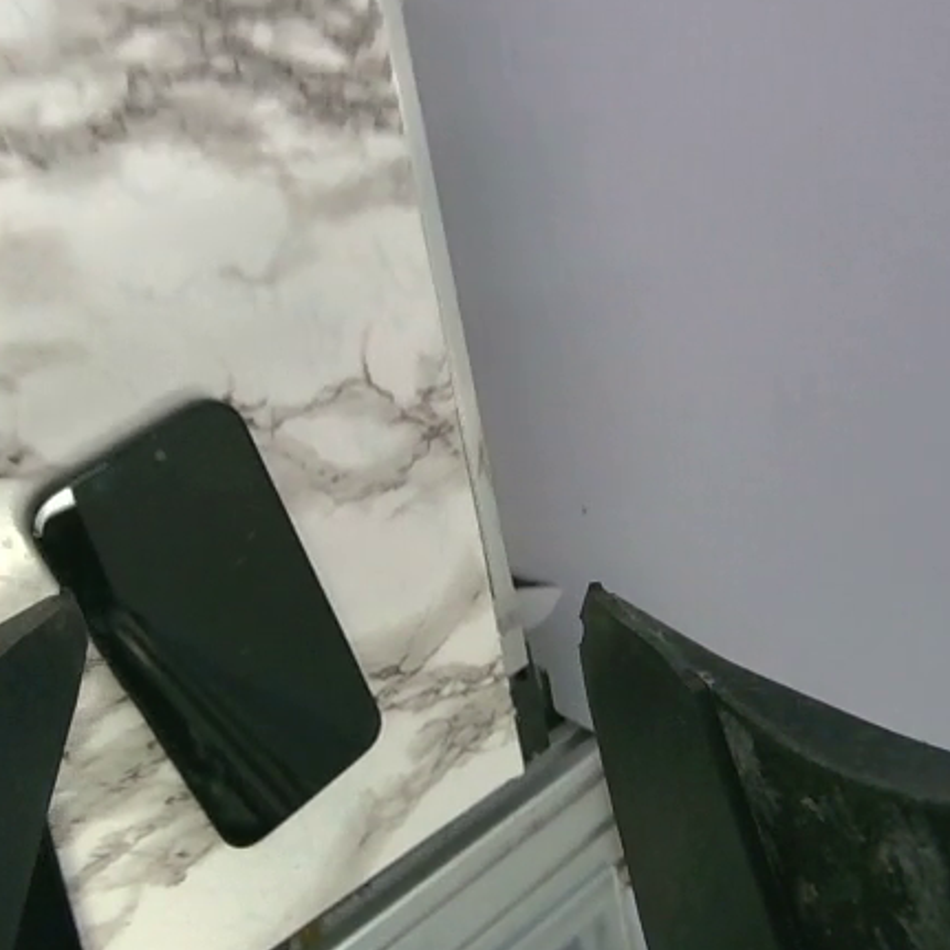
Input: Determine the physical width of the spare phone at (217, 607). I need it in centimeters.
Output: approx. 7.2 centimeters
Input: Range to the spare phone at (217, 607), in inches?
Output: approx. 10.9 inches
